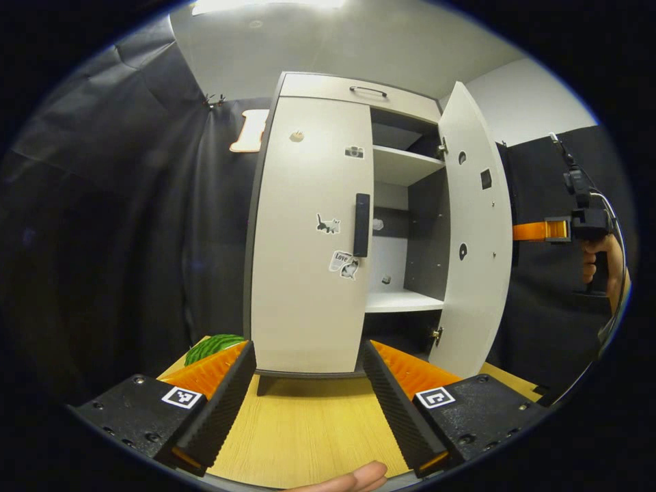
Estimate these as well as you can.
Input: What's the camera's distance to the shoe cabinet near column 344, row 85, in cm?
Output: 47.4 centimetres
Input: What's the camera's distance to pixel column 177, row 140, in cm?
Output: 60.0 centimetres
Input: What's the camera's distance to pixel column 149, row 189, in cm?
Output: 51.4 centimetres
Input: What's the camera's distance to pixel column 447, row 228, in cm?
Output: 53.9 centimetres
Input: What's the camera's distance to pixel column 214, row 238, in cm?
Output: 81.2 centimetres
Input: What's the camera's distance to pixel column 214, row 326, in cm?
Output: 81.1 centimetres
